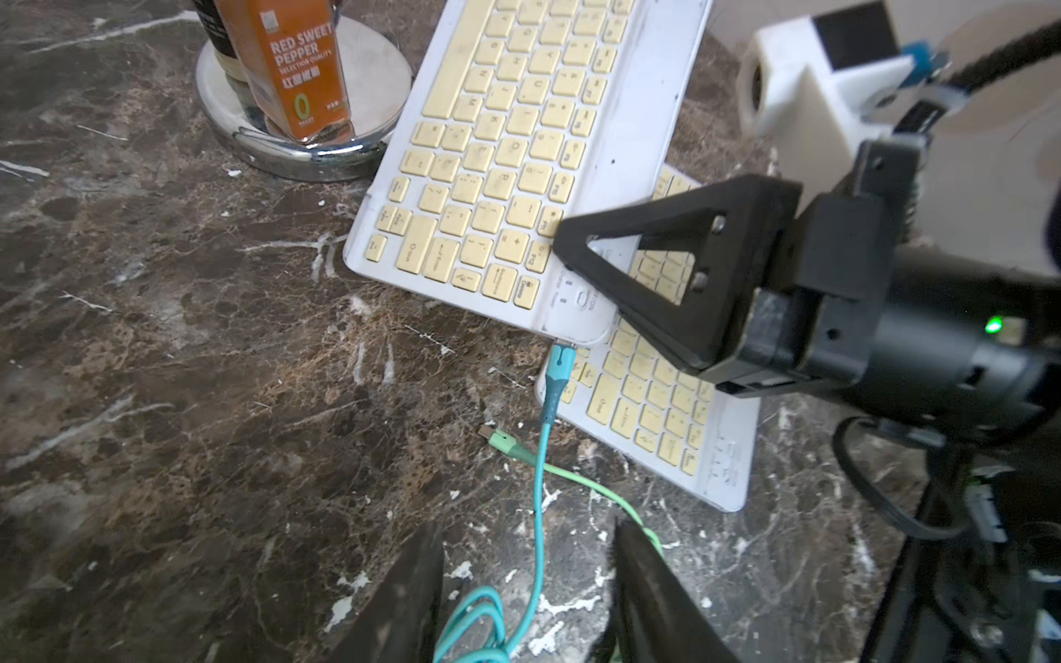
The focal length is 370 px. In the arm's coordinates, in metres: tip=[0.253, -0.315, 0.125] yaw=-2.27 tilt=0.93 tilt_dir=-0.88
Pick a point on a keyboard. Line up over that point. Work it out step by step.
Keyboard: pixel (536, 127)
Spot straight below the gripper: (475, 529)
Error right in the picture ≈ 0.010 m
Error up in the picture ≈ 0.169 m
Picture right, in the arm's axes = (cos(yaw), sin(yaw)) = (cos(-2.27), sin(-2.27)) = (-0.644, -0.765)
Picture up, in the arm's axes = (-sin(yaw), cos(yaw)) = (0.765, -0.644)
Move = error right × picture right + error up × picture up = 0.010 × (-0.644, -0.765) + 0.169 × (0.765, -0.644) = (0.123, -0.116) m
Goal = tip + move = (0.253, -0.315) + (0.123, -0.116) = (0.376, -0.431) m
Length of the move = √(0.123² + (-0.116)²) = 0.169 m
Lined up before moving (within 0.02 m)? 0.169 ≥ 0.02, so no
